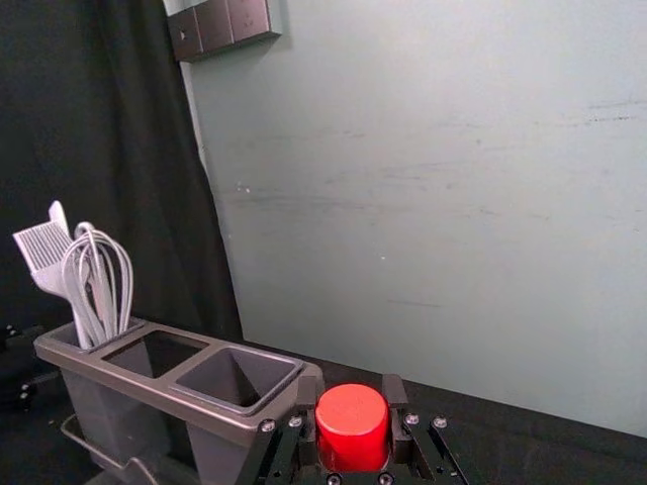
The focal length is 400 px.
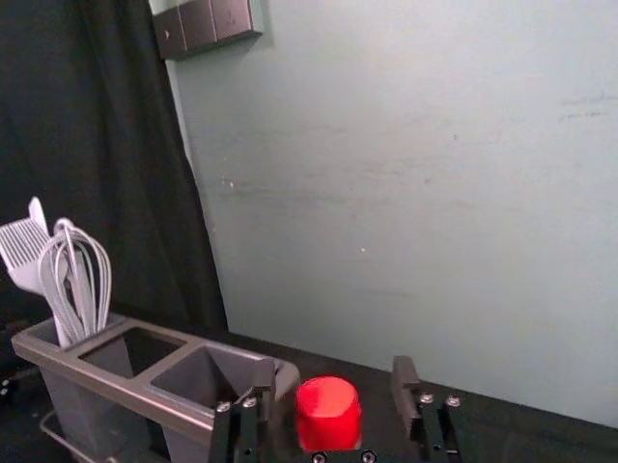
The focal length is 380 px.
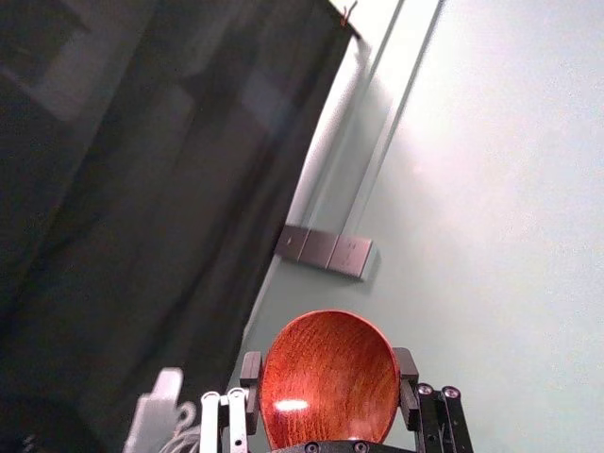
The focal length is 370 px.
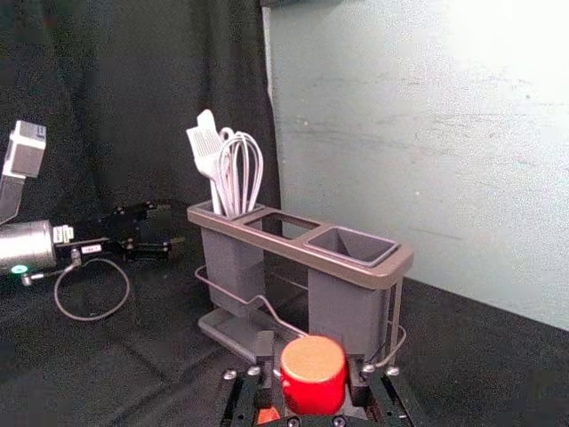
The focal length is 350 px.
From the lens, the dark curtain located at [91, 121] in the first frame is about 778 mm away.
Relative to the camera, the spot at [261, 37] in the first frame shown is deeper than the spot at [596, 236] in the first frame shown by 170 mm.
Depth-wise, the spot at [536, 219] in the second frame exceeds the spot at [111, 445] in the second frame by 287 mm.
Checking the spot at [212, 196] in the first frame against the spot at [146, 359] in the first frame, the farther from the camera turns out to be the spot at [212, 196] in the first frame.
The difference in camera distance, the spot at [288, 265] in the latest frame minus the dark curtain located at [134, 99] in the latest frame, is -227 mm.
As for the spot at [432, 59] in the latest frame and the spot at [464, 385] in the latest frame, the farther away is the spot at [432, 59] in the latest frame.
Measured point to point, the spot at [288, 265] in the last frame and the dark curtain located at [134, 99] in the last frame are 555 mm apart.
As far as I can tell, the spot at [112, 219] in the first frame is 836 mm from the camera.
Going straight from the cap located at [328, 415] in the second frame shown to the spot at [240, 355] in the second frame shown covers 80 mm.
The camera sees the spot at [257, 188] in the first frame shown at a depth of 883 mm.
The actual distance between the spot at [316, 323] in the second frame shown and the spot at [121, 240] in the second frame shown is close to 483 mm.
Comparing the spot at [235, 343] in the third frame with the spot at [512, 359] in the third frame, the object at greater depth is the spot at [235, 343] in the third frame.
